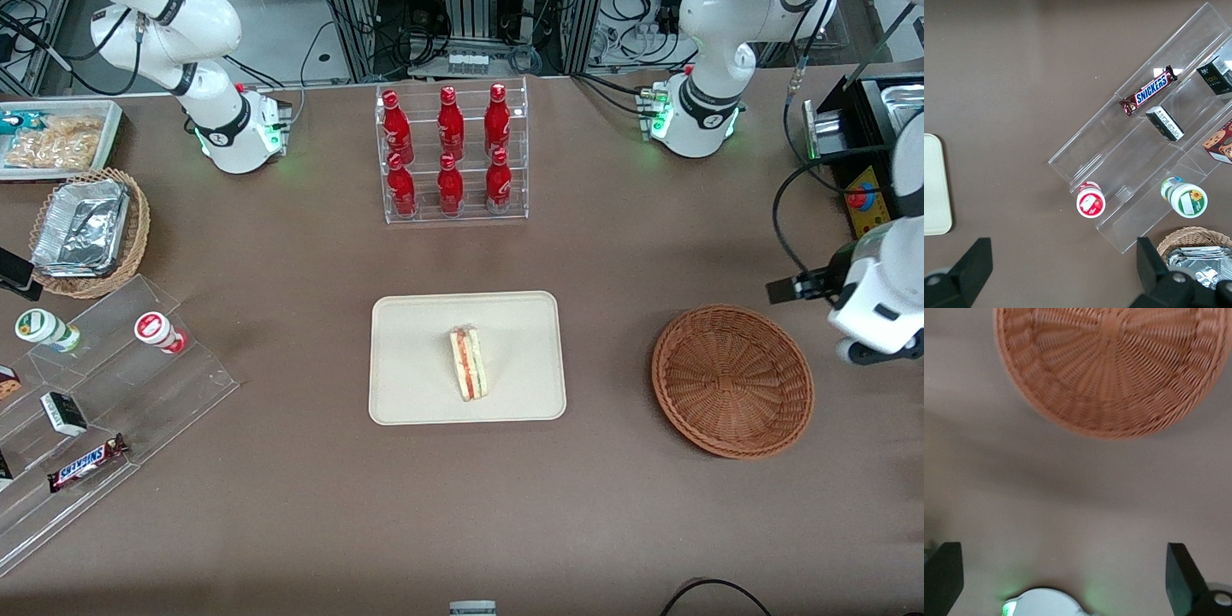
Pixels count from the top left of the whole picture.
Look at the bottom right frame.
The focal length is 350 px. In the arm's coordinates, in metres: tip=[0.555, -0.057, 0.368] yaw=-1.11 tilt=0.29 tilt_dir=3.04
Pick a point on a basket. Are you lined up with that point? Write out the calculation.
Basket: at (1113, 320)
Where the gripper would land: (1121, 373)
Error right in the image ≈ -0.012 m
Error up in the image ≈ 0.072 m
Image right, in the arm's axes = (cos(yaw), sin(yaw)) = (cos(-1.11), sin(-1.11)) = (0.445, -0.896)
Image up, in the arm's axes = (-sin(yaw), cos(yaw)) = (0.896, 0.445)
Move = error right · image right + error up · image up = -0.012 · (0.445, -0.896) + 0.072 · (0.896, 0.445) = (0.059, 0.043) m
Goal = tip + move = (0.555, -0.057) + (0.059, 0.043) = (0.614, -0.014) m
Length of the move = √(0.059² + 0.043²) = 0.073 m
Lined up (within 0.02 m)? 0.073 ≥ 0.02, so no
